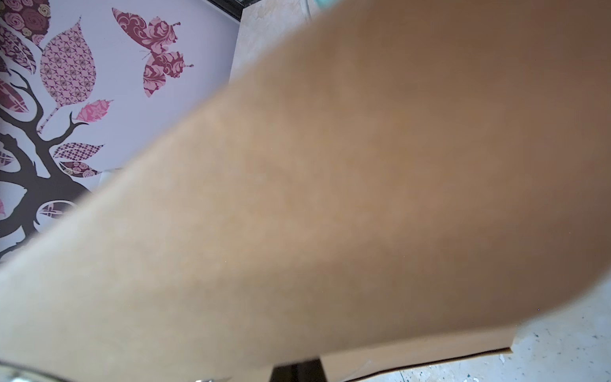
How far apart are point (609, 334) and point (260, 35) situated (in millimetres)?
714

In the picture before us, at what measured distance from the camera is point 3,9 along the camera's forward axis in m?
0.47

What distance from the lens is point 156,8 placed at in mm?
635

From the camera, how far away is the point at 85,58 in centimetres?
56.2

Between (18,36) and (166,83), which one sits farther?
(166,83)

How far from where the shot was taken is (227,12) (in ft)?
2.41

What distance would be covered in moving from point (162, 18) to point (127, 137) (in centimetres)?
28.6

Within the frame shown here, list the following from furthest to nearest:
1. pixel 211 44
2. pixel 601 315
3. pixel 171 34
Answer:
pixel 211 44, pixel 171 34, pixel 601 315

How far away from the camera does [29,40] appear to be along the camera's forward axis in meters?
0.50

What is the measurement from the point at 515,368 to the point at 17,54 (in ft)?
2.92

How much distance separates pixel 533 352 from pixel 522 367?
0.058 ft

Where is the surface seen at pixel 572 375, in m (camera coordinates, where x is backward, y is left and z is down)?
(-0.236, -0.231, 0.150)

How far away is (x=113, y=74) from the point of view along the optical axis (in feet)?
1.98

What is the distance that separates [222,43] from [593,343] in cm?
88.2

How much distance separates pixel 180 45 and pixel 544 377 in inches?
34.18

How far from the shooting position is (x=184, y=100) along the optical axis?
719 millimetres

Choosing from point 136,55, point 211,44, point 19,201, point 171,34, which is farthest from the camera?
point 211,44

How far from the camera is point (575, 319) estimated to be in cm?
23.9

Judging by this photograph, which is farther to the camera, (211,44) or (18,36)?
(211,44)

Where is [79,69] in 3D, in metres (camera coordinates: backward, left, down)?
(-0.560, 0.489, -0.245)

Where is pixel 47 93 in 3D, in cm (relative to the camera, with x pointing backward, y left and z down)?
(-53.1, 53.5, -18.7)

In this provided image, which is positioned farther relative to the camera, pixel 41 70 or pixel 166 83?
pixel 166 83

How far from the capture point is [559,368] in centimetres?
24.1
